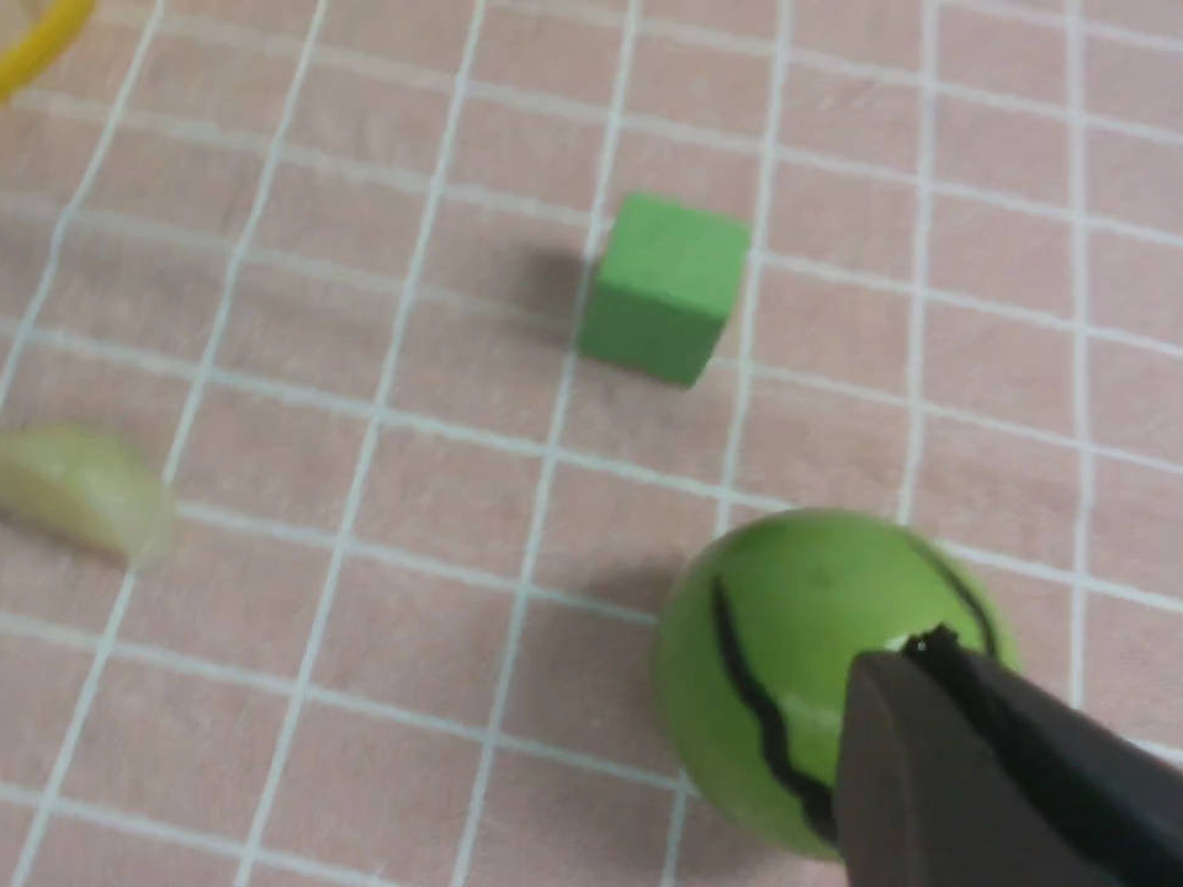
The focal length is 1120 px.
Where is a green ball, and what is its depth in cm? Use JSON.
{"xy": [813, 589], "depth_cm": 22.4}
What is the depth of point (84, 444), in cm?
27.5
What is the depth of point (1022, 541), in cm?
31.0
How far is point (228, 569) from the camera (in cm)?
28.9
